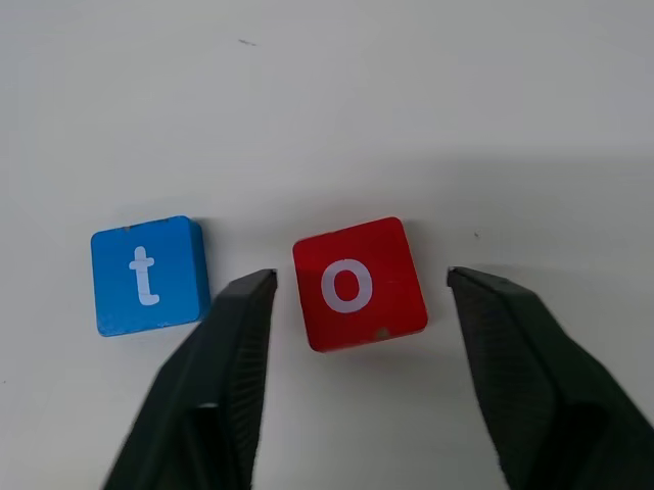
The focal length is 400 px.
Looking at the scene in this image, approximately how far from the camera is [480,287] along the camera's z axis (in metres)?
0.088

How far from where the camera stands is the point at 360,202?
128 mm

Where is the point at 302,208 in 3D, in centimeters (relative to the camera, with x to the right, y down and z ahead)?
(-0.6, -1.2, 12.9)

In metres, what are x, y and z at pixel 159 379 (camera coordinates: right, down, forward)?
(-0.027, 0.022, 0.066)

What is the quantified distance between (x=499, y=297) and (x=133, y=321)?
0.320 feet

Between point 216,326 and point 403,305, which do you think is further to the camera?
point 403,305

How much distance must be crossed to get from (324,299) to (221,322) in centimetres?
4.0

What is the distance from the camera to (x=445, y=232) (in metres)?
0.126

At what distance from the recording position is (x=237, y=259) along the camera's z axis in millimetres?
127

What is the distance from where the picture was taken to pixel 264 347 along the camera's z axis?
3.69 inches

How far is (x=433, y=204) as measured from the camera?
0.127 m

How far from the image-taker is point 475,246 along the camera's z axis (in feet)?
0.408

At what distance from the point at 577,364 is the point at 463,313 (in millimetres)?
36

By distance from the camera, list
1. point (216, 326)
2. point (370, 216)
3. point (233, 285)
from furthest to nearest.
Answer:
point (370, 216) → point (233, 285) → point (216, 326)

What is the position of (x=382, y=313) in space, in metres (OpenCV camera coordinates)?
(0.016, 0.018, 0.106)

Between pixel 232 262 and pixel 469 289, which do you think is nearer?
pixel 469 289

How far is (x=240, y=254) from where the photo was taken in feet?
0.419

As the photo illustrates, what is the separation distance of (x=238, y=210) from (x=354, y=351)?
0.187ft

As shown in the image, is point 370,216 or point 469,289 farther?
point 370,216

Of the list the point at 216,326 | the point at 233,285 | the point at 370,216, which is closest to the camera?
the point at 216,326

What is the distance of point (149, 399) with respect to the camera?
0.210ft

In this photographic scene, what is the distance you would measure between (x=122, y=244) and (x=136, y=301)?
18 mm

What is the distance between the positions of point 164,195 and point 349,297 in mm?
71
